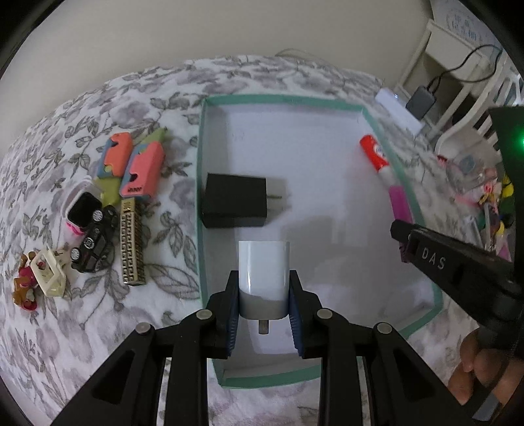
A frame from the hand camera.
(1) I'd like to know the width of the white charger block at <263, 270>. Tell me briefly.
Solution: Around 25mm across.
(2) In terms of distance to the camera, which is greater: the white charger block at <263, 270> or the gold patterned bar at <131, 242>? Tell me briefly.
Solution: The gold patterned bar is more distant.
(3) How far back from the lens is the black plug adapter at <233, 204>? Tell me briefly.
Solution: Looks like 153mm.
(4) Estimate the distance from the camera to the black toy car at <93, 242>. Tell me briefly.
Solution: It's roughly 133mm from the lens.
